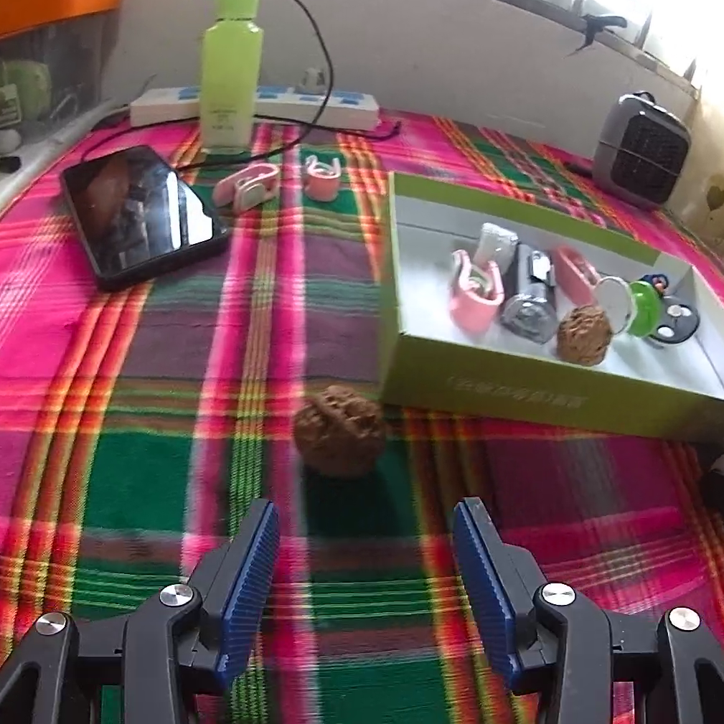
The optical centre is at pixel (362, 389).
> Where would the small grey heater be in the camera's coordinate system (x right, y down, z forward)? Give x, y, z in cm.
(32.2, -28.6, 38.0)
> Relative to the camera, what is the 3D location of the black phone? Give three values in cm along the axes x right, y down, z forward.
(-12.5, -10.2, 21.2)
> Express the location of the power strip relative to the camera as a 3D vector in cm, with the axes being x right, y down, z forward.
(-9.7, -28.2, 35.2)
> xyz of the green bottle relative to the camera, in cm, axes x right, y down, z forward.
(-9.9, -24.7, 24.6)
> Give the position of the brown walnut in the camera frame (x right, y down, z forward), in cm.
(-0.7, 1.0, 13.3)
